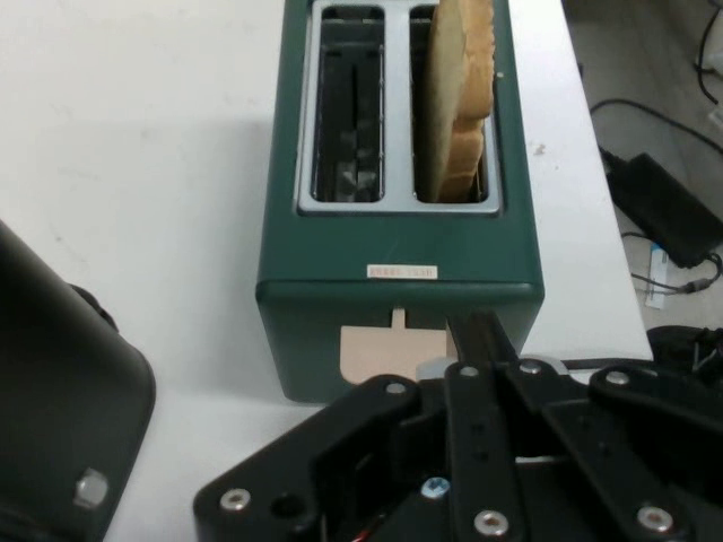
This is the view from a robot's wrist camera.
**Question:** Measure the straight-line distance from the lever near [379, 351] to the spot at [298, 495].
**Answer:** Approximately 0.177 m.

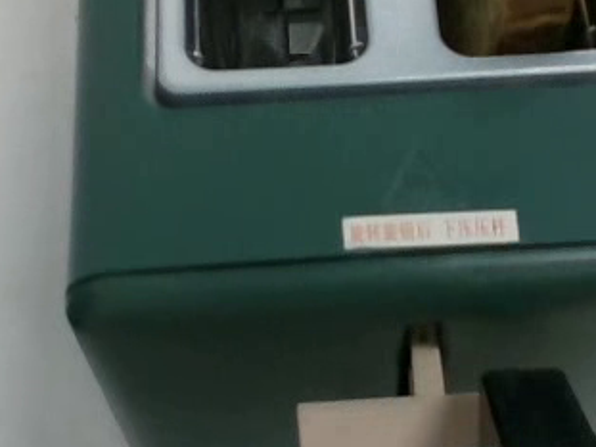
**Question:** Measure the straight-line distance from the spot at [359, 350] to the spot at [169, 62].
**Answer:** Approximately 0.061 m.

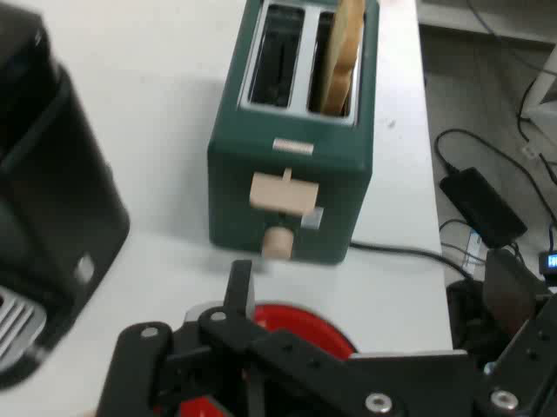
**Question:** Measure the straight-line distance from the green toaster near [291, 164] to the spot at [345, 43].
**Answer:** Approximately 0.096 m.

